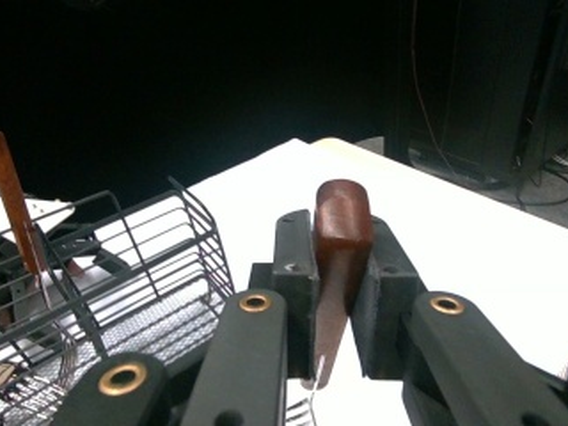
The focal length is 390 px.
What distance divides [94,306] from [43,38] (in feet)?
2.510

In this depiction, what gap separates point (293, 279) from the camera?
74mm

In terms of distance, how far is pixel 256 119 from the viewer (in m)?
1.308

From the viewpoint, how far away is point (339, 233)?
0.081 metres

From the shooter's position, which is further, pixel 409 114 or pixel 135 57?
pixel 409 114

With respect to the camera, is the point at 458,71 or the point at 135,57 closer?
the point at 135,57

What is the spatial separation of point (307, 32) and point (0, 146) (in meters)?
1.230

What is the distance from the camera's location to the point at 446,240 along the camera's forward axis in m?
0.419

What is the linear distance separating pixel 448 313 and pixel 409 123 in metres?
1.683

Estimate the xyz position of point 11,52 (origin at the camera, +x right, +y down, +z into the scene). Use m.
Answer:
(-0.606, -0.358, 0.860)

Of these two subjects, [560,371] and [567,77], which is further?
[567,77]

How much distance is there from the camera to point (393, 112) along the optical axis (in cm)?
157.7

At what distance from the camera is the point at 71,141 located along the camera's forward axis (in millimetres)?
1002

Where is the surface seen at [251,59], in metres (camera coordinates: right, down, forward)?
(-0.102, -0.482, 1.209)

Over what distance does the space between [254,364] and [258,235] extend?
416mm

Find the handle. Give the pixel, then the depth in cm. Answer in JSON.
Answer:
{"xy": [343, 229], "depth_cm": 8.1}

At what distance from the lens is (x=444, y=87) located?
148.0 cm

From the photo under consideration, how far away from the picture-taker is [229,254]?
1.460ft
